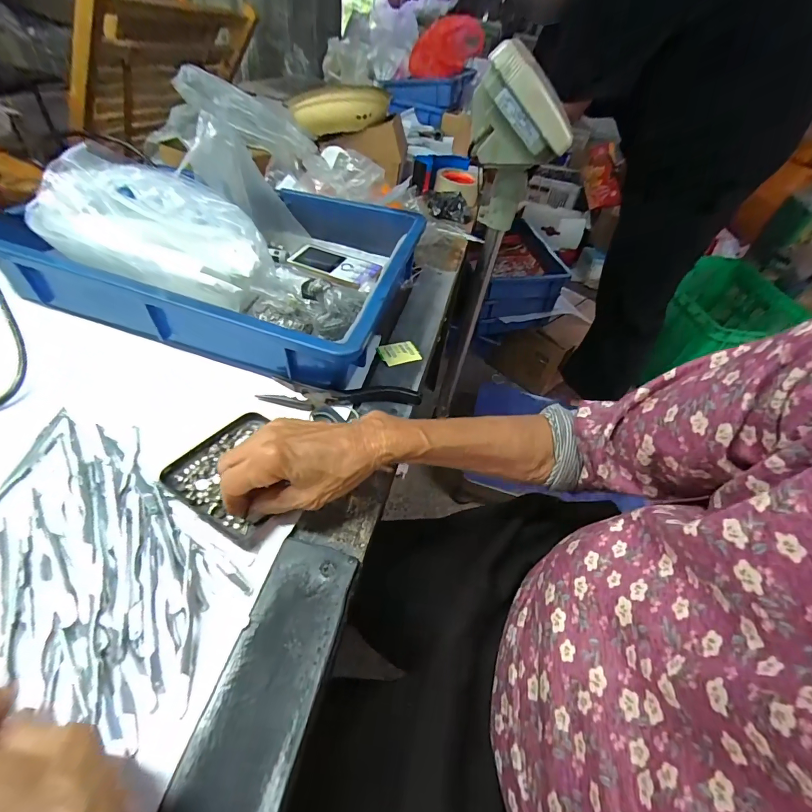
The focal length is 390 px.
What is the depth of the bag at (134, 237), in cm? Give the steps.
Opposite edges: (37, 192), (274, 265)
True span ~ 25.3 cm
Span in the image = sqrt((274 - 37)**2 + (265 - 192)**2) = 248 px
Distance = focal length * true span / span in the image = 390 * 25.3 / 248 = 39.8 cm
